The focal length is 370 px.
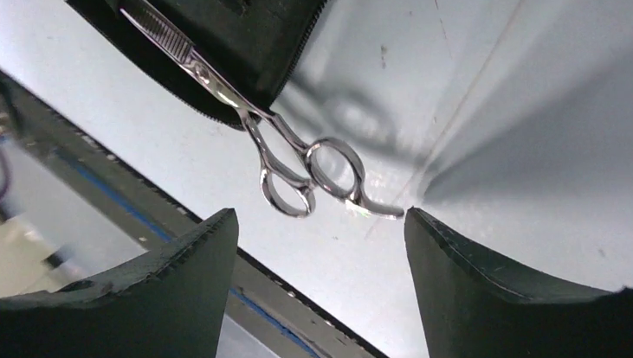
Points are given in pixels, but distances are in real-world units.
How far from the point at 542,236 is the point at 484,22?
0.254 ft

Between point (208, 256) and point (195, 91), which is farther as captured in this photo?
point (195, 91)

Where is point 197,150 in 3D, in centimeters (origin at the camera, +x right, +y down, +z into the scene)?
(-7.0, -1.7, 22.1)

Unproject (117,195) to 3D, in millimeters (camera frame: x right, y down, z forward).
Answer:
(-182, 15, 341)

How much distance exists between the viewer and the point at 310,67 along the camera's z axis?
142 mm

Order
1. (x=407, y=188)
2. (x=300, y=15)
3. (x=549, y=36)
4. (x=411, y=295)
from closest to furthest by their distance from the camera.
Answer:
1. (x=549, y=36)
2. (x=300, y=15)
3. (x=407, y=188)
4. (x=411, y=295)

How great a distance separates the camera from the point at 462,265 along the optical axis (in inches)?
3.48

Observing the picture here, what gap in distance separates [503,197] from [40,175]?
500 millimetres

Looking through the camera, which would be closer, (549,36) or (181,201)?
(549,36)

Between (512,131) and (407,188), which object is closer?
(512,131)

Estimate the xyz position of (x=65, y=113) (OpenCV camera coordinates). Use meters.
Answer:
(-0.202, -0.053, 0.299)

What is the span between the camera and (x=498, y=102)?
111 millimetres

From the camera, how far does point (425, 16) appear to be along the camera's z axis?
108mm

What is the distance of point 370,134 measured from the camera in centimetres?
14.5

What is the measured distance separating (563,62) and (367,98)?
0.201 ft

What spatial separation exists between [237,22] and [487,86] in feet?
0.296

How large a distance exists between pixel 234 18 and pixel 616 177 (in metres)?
0.135

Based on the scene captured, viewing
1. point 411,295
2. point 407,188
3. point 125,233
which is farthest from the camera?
point 125,233

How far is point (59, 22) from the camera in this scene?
8.72 inches

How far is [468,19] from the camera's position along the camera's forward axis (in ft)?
0.335

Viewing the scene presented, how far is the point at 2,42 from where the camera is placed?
0.938 feet

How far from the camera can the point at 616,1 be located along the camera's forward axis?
0.272 feet

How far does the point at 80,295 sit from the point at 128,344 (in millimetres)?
12
